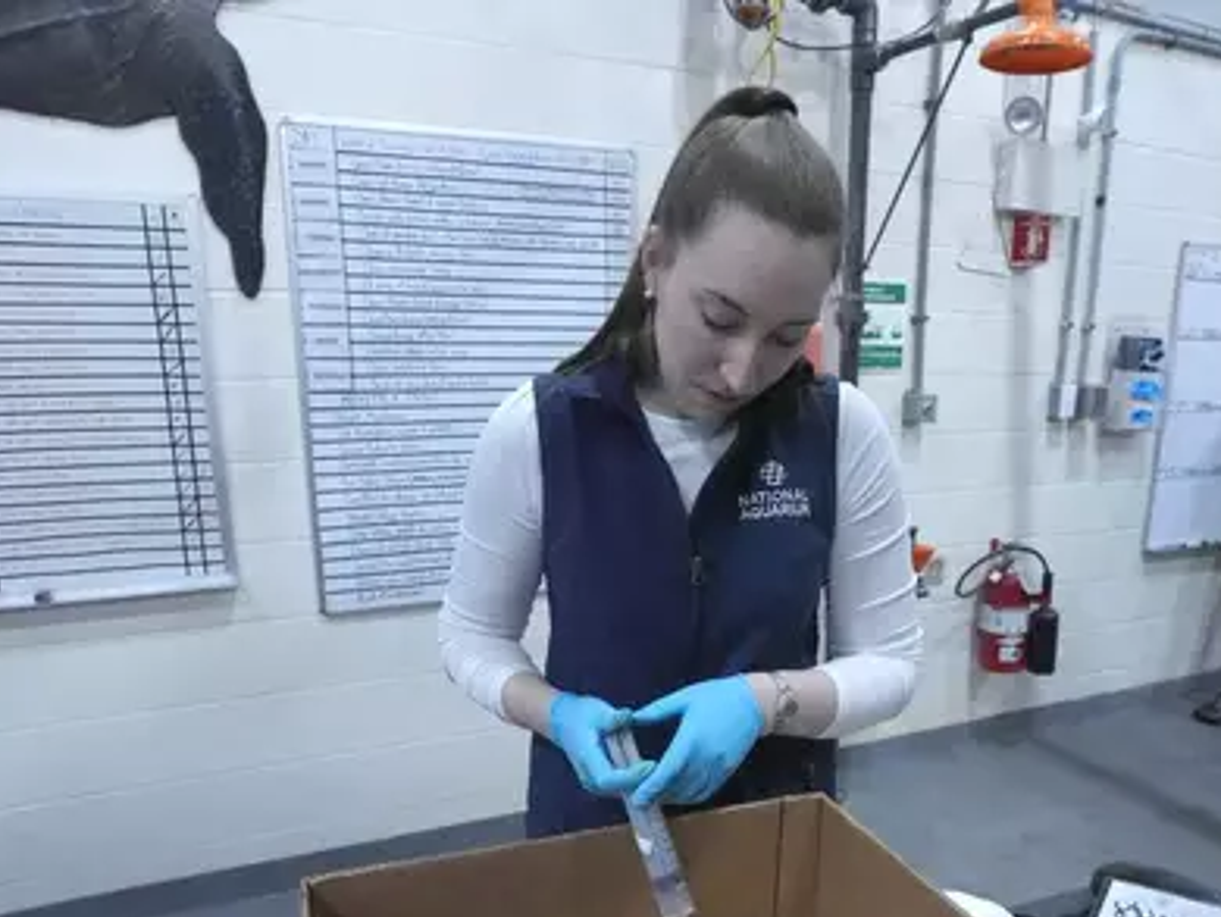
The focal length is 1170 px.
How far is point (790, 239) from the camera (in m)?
0.970
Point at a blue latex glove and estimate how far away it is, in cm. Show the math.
Position in the image: (702, 740)
Edges: (655, 802), (743, 677)
Apparent size = √((743 − 655)² + (802 − 677)²) = 153 px
Physical size ≈ 13.0 cm
Depth = focal length × physical size ÷ apparent size = 1170 × 13.0 ÷ 153 = 99.4 cm
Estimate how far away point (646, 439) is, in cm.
105.7
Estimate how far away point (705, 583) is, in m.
1.082
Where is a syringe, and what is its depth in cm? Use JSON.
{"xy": [655, 843], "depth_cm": 95.5}
